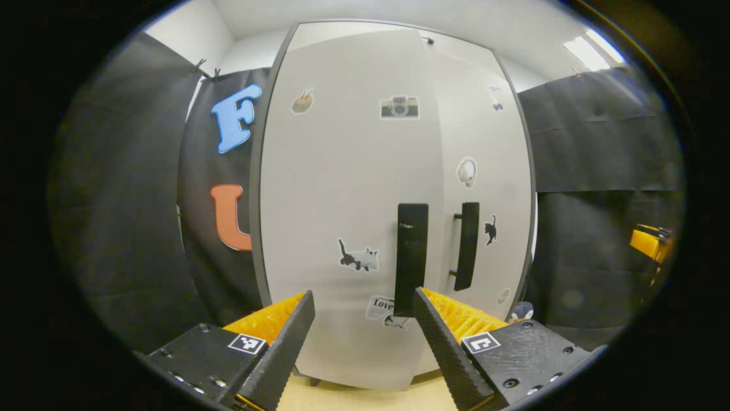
The spot at pixel (245, 245) is less than 140 centimetres from camera, true?
(a) Yes
(b) No
a

In this picture, how far from the camera is the spot at pixel (236, 209)?
(a) 73.6 centimetres
(b) 113.6 centimetres
a

Along the viewing direction, how far away is the spot at pixel (231, 124)?
(a) 72.3 centimetres
(b) 41.0 centimetres
a

From the camera, how far is the spot at pixel (231, 317)?
(a) 123.8 centimetres
(b) 69.3 centimetres
b

At what distance from the camera does the spot at pixel (246, 103) appear?
(a) 116.0 centimetres
(b) 73.5 centimetres
(c) 46.6 centimetres
b

Camera distance of the spot at pixel (237, 262)?
(a) 109.8 centimetres
(b) 72.9 centimetres
(c) 48.4 centimetres
b

Give the depth of the spot at pixel (202, 280) relative to the camera.
(a) 161.4 centimetres
(b) 65.7 centimetres
(c) 103.0 centimetres
b

